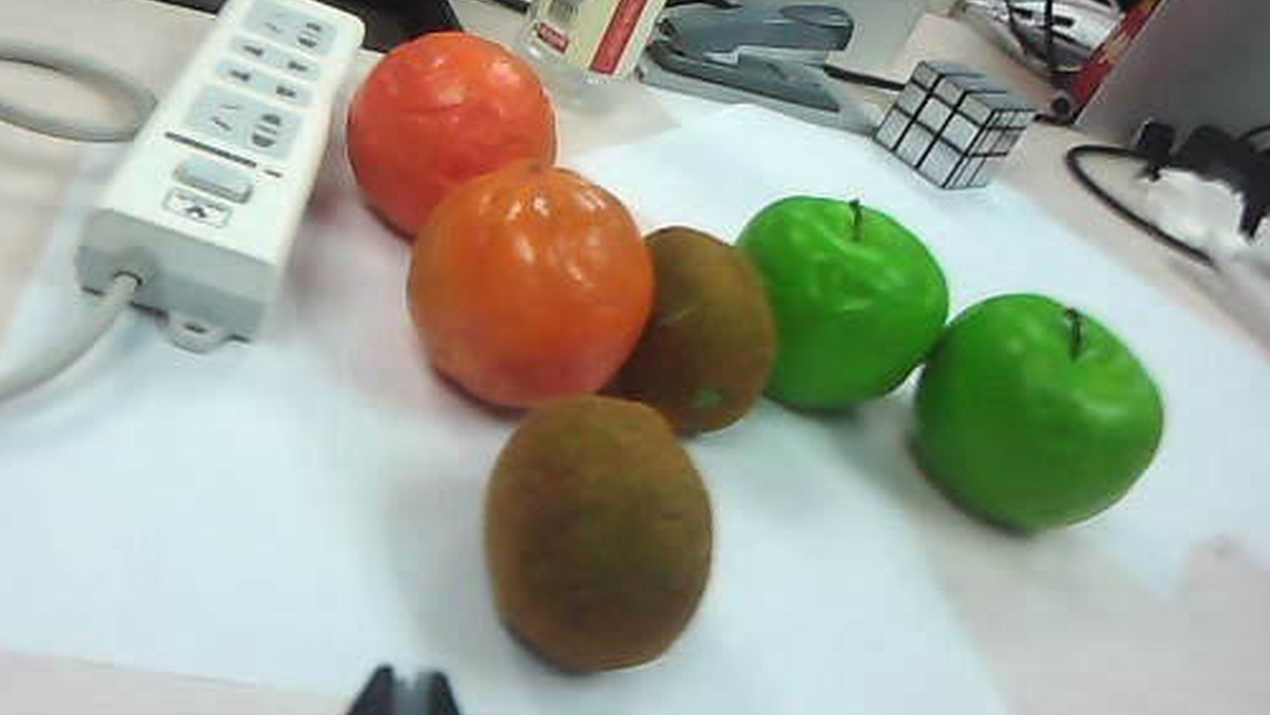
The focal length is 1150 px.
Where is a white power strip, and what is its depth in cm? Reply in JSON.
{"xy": [198, 214], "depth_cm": 33.3}
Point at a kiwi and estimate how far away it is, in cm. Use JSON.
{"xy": [596, 518], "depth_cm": 27.0}
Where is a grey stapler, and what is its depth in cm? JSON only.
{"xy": [738, 54], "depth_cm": 70.0}
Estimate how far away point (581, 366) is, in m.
0.34
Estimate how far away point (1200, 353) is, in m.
0.63
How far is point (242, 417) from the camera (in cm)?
32.4
